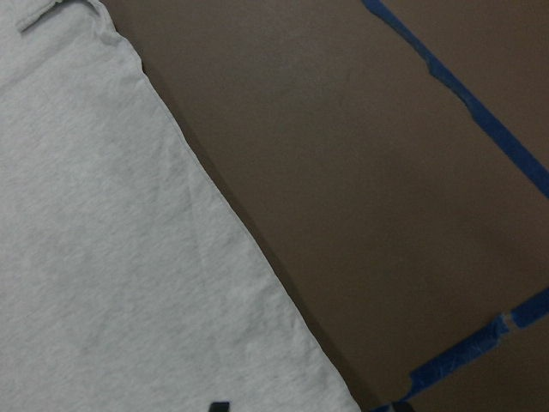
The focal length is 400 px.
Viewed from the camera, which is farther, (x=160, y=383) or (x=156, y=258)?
(x=156, y=258)

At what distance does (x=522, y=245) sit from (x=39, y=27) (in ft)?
1.41

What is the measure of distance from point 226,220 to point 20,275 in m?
0.17

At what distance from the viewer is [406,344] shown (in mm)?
213

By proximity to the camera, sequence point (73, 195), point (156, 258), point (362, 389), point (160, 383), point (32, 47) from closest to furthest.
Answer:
point (362, 389)
point (160, 383)
point (156, 258)
point (73, 195)
point (32, 47)

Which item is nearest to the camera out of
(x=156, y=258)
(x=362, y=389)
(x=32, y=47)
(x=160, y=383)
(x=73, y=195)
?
(x=362, y=389)

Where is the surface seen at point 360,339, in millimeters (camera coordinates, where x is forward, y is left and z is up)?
(220, -47, -75)

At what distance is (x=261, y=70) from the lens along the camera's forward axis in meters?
0.28

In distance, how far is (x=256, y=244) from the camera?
0.819 ft

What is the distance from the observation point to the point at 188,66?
30.6 cm

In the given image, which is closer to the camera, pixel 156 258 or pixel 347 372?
pixel 347 372

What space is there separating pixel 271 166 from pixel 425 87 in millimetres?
108

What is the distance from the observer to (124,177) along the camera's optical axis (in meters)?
0.29

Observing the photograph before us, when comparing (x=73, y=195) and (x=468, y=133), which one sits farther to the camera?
(x=73, y=195)

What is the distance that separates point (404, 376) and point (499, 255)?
8.2cm

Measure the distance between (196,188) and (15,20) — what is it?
0.28 meters

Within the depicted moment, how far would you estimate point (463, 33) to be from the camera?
249 millimetres

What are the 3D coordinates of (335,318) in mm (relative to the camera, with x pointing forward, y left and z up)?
(226, -34, -65)

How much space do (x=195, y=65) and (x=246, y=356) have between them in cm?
21.3

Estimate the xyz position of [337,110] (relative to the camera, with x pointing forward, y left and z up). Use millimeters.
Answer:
(260, -41, 62)

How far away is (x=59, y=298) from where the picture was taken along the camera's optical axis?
28.3 cm

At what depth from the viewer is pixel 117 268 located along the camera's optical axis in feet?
0.90

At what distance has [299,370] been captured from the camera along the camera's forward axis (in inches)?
8.70
